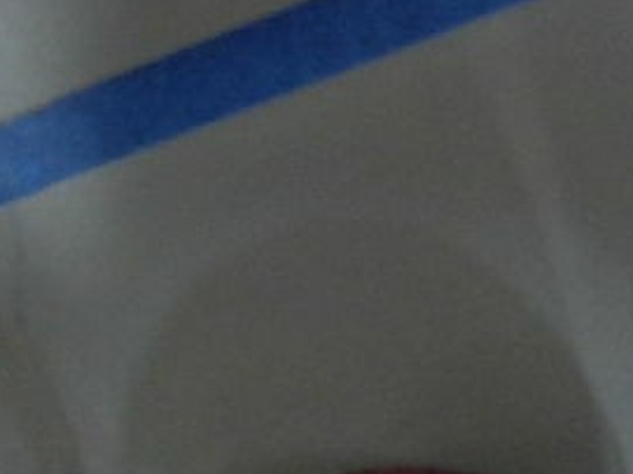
range to the point at (592, 22) (cm):
13.5
depth reading for the point at (181, 255) (cm):
14.3
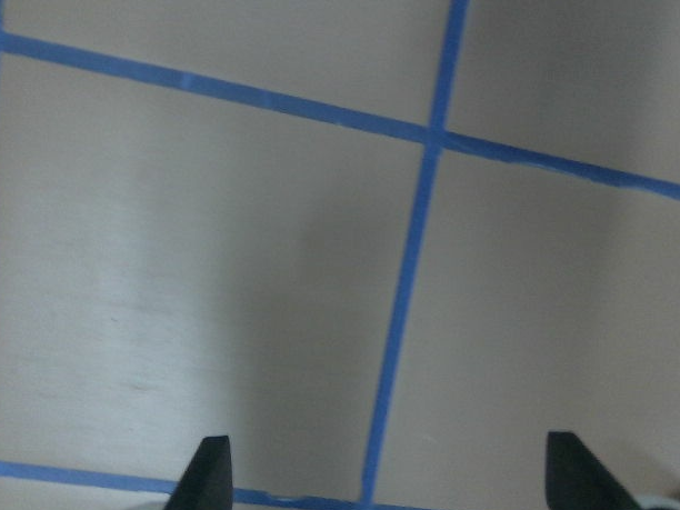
range to the point at (446, 177) (cm):
30.4
depth reading for the point at (132, 478) (cm):
31.9
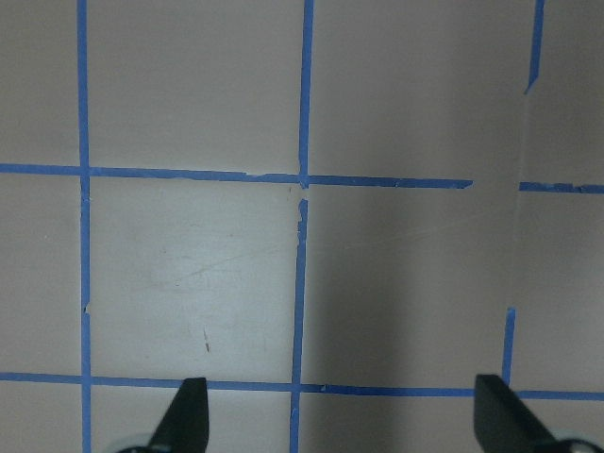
range to the point at (323, 85) (cm):
46.7
depth reading for the point at (432, 155) (cm):
47.4
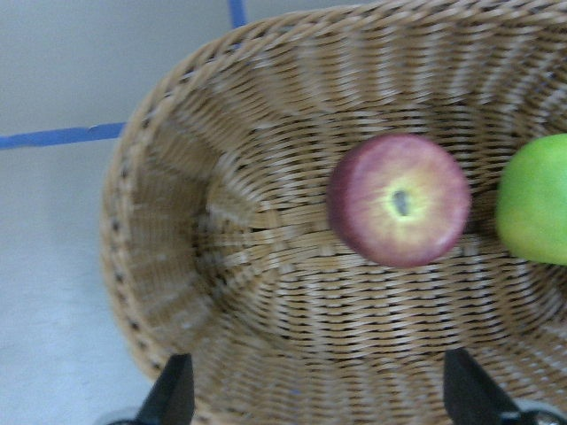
range to the point at (330, 381) (cm):
25.6
depth reading for the point at (377, 407) (cm):
24.3
